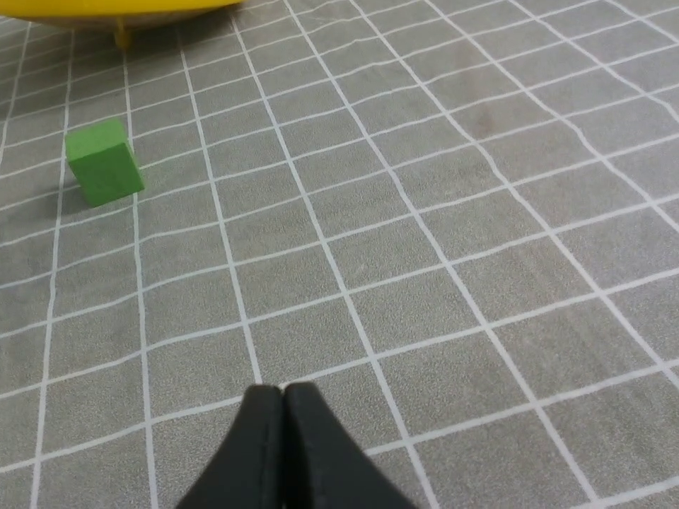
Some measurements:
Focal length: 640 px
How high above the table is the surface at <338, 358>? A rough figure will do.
about 0.00 meters
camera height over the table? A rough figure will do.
about 0.22 meters
